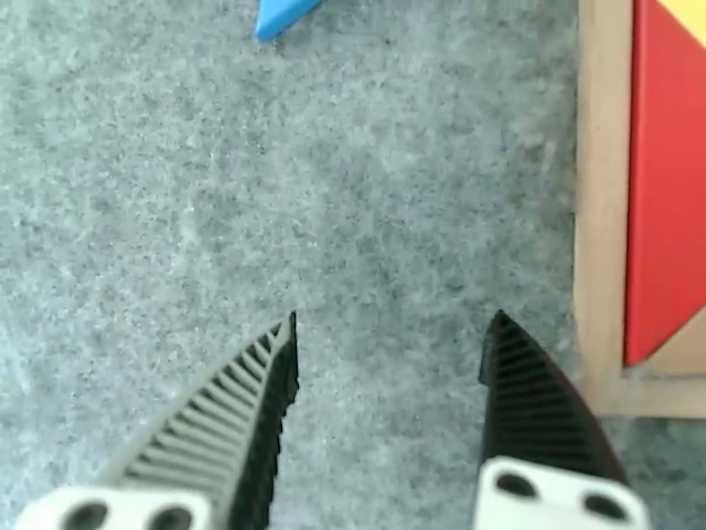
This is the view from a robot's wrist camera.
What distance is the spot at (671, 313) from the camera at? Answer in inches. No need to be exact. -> Looks like 5 in.
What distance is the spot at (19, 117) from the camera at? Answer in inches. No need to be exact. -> Looks like 6 in.
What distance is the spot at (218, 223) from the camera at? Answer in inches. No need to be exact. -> Looks like 6 in.
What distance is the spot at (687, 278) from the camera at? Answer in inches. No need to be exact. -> Looks like 5 in.
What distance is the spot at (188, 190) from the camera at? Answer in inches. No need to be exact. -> Looks like 6 in.
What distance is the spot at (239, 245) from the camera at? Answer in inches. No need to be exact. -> Looks like 6 in.
